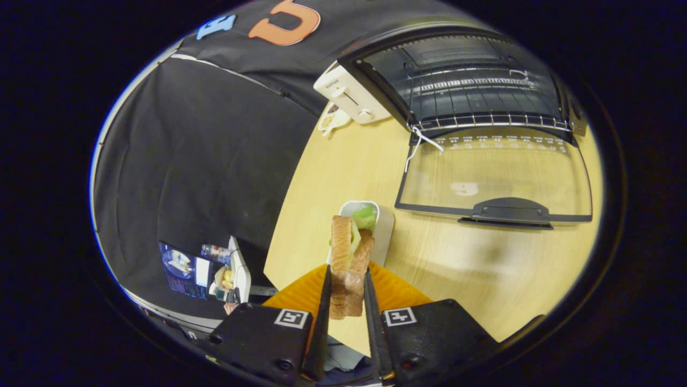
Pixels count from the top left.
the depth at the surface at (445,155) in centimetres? Roughly 23 cm.
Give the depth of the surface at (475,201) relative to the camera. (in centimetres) Its depth is about 18 cm.
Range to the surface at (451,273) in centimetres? Around 16 cm.
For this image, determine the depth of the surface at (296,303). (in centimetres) Depth: 8 cm.
